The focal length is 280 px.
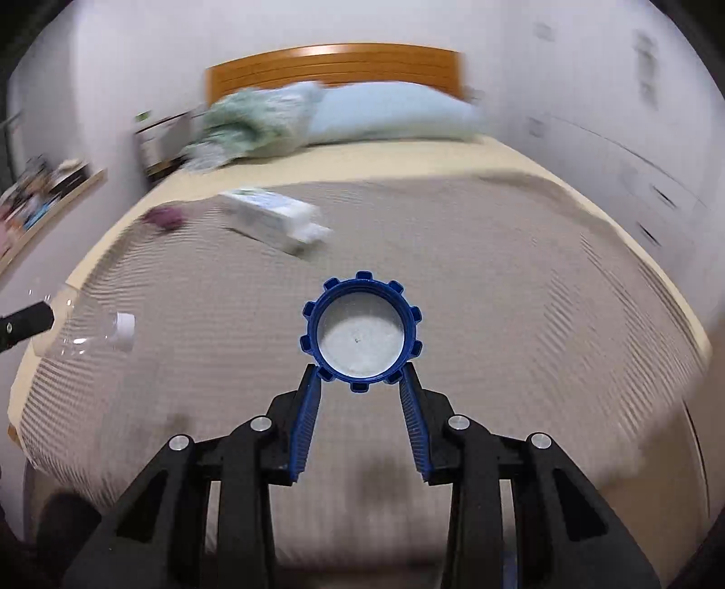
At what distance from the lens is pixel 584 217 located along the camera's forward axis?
22.10 inches

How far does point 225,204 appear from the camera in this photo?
1.656 feet

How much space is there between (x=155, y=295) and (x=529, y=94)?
7.473 ft

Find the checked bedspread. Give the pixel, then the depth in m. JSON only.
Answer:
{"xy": [499, 272], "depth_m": 0.416}

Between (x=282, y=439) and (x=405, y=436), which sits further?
(x=405, y=436)

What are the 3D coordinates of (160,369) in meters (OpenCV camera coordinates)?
(-0.257, 0.088, 0.286)

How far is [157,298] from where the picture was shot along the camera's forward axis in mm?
385

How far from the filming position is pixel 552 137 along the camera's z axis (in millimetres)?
1211

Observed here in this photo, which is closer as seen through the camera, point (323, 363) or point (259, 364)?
point (323, 363)

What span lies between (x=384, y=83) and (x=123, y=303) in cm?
151.1

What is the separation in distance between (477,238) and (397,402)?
0.364m

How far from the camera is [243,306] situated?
36.9 cm

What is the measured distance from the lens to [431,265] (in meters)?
0.431

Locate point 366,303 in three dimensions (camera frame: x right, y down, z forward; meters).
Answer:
(0.003, 0.001, 0.128)

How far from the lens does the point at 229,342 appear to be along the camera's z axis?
1.051 ft

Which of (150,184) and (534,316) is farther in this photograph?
(150,184)

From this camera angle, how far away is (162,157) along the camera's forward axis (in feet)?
4.449

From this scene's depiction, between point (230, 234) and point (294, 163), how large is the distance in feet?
1.725
